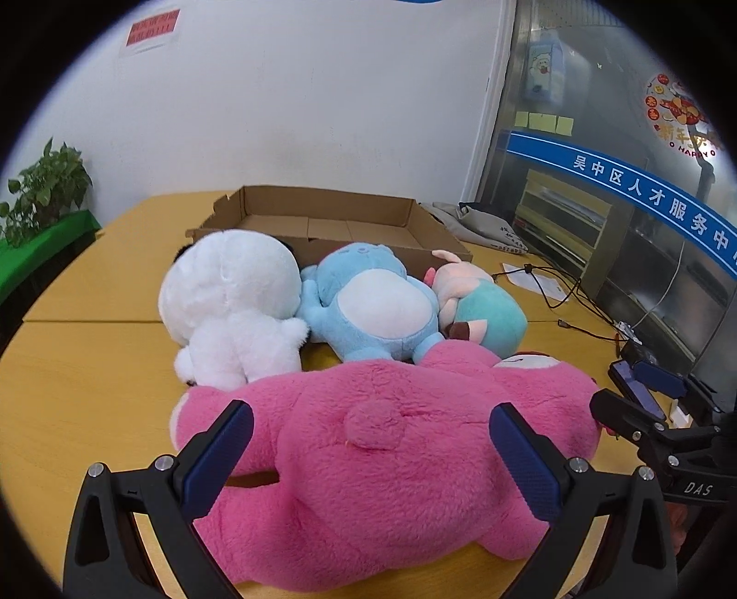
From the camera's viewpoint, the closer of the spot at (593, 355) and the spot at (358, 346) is the spot at (358, 346).
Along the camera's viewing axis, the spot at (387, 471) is 0.117 m out.
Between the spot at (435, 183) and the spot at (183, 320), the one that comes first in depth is the spot at (183, 320).
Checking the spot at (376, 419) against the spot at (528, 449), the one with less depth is the spot at (528, 449).
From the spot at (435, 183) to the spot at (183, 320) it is 1.122 m.
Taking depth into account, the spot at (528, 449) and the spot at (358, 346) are 0.190 m apart.
